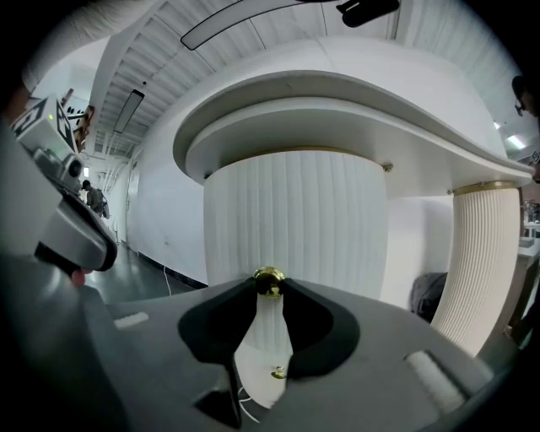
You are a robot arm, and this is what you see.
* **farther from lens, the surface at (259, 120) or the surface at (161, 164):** The surface at (161, 164)
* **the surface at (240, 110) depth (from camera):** 9.6 centimeters
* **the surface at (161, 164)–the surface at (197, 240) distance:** 113.6 centimeters
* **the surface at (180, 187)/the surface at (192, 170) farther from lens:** The surface at (180, 187)
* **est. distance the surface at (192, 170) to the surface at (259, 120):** 15.6 centimeters
